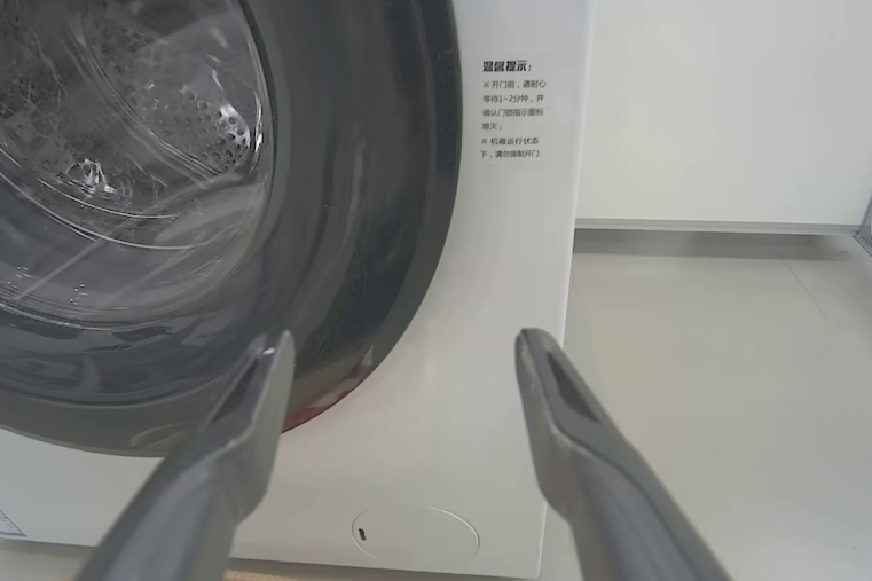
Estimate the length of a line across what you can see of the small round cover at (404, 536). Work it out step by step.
Physical size ~ 11.2 cm
Endpoints: (351, 533), (480, 541)
Size in the image = sqrt((480 - 351)**2 + (541 - 533)**2) = 129 px
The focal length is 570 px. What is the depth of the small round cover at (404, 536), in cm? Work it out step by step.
Distance = focal length * physical size / size in the image = 570 * 11.2 / 129 = 49.5 cm
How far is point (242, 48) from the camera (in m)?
0.30
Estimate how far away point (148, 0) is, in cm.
29.8
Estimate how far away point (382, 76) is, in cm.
26.6
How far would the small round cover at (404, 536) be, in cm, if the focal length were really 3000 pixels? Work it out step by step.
Distance = focal length * physical size / size in the image = 3000 * 11.2 / 129 = 260.5 cm
